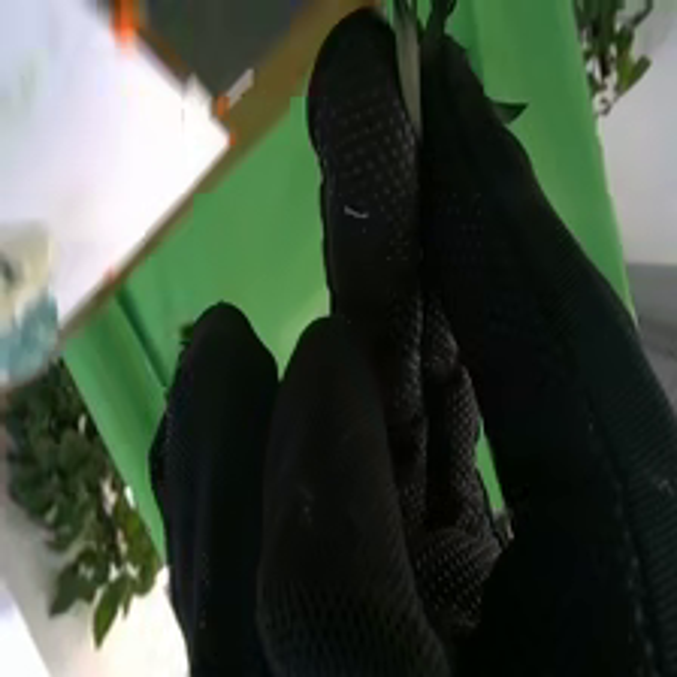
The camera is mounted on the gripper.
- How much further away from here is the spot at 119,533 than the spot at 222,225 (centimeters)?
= 141
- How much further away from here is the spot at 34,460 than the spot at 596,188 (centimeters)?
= 102
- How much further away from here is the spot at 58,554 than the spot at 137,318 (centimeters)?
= 116
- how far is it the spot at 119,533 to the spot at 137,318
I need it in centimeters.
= 190
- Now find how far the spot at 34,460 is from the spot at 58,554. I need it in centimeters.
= 42
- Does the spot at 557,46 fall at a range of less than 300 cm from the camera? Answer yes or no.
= Yes.
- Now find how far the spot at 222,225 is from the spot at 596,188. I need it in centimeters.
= 140
